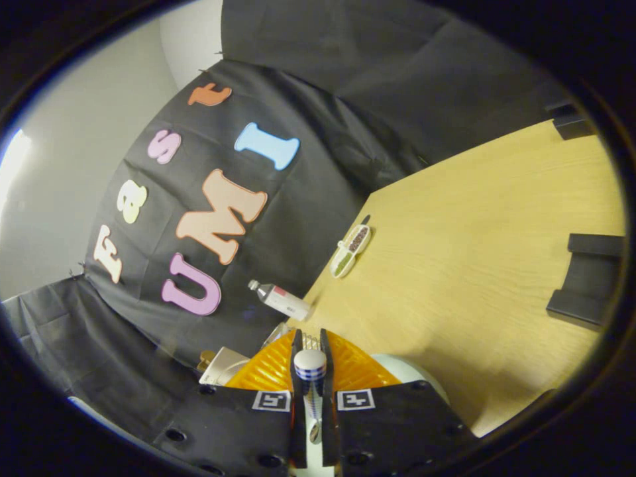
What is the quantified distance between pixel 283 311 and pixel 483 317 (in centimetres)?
49.8

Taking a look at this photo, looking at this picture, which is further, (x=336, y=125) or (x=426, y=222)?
(x=336, y=125)

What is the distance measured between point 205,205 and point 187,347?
910 millimetres

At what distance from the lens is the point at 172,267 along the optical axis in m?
0.922

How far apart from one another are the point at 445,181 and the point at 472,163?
0.076 meters

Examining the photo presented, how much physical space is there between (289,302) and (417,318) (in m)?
0.396

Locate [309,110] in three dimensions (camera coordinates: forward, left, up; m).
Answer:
(0.838, 0.037, 0.677)

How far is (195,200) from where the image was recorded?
3.000ft

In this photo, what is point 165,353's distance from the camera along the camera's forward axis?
854 millimetres

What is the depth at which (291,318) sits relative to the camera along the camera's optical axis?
72.4 centimetres

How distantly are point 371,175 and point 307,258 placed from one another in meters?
0.494

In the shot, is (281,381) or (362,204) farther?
(362,204)

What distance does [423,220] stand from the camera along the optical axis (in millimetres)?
347

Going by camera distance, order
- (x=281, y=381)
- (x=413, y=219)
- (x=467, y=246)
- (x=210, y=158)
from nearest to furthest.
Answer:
(x=281, y=381) → (x=467, y=246) → (x=413, y=219) → (x=210, y=158)

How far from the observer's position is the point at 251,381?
0.071 meters

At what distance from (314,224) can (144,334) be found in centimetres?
125.9

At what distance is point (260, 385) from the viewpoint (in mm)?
69

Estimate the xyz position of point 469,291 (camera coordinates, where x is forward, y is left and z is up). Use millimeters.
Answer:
(154, -136, -53)

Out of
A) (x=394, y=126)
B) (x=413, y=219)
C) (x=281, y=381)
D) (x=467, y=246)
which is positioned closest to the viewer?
(x=281, y=381)

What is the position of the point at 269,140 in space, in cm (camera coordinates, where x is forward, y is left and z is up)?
(89.0, 21.8, 52.3)

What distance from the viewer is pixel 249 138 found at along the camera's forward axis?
35.26 inches

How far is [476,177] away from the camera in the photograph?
25.4 centimetres
